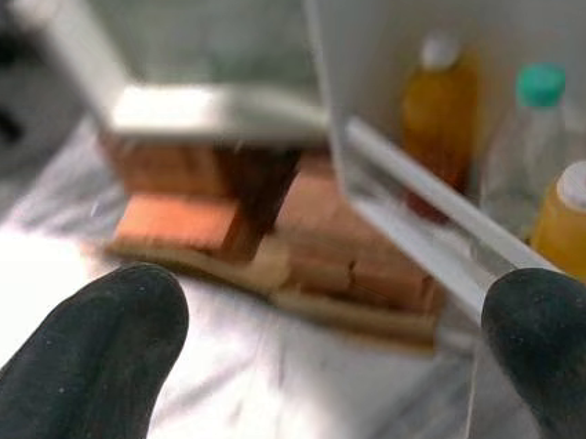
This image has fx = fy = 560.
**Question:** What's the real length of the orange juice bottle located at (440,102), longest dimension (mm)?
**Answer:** 125

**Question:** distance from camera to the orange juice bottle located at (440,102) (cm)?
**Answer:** 46.3

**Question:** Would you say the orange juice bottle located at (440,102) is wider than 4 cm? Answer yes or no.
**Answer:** Yes

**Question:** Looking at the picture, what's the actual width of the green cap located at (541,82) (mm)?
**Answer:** 31

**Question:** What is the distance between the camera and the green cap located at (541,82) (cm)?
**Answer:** 37.3

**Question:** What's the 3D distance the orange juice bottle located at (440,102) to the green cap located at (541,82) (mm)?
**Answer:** 101

